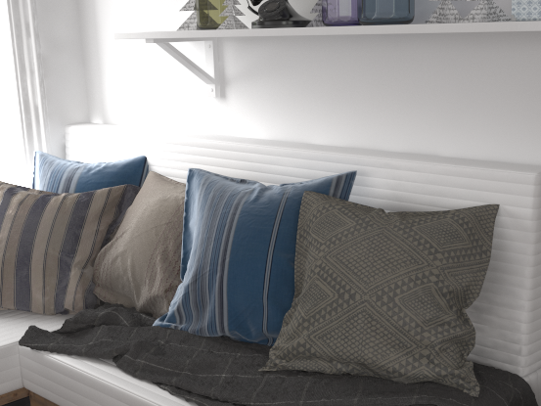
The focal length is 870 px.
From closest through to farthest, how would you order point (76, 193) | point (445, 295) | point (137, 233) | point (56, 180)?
point (445, 295)
point (137, 233)
point (76, 193)
point (56, 180)

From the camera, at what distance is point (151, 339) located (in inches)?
89.9

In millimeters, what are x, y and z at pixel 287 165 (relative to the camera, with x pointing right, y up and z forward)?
(49, 106, 2522)

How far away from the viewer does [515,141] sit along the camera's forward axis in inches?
83.2

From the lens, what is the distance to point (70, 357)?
228cm

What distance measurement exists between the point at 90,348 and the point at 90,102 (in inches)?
55.6

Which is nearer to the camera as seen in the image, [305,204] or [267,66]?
[305,204]

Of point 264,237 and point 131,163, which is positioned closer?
point 264,237

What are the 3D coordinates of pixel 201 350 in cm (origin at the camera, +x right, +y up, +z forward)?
(-18, -37, 218)

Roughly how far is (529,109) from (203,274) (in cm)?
91

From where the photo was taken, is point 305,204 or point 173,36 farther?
point 173,36

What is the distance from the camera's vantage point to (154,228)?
2526mm

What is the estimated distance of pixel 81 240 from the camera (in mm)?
2678

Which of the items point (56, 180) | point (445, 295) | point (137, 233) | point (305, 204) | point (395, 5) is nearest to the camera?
point (445, 295)

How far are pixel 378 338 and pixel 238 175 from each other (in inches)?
36.5

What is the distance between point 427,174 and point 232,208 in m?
0.51

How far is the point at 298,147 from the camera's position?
2510 millimetres

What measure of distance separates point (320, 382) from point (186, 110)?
136 centimetres

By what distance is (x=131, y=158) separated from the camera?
3018 millimetres

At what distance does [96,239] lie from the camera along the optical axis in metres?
2.69

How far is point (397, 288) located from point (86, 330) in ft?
3.11

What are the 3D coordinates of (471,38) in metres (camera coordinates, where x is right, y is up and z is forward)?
(0.50, 0.40, 2.16)

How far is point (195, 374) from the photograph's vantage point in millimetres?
2084
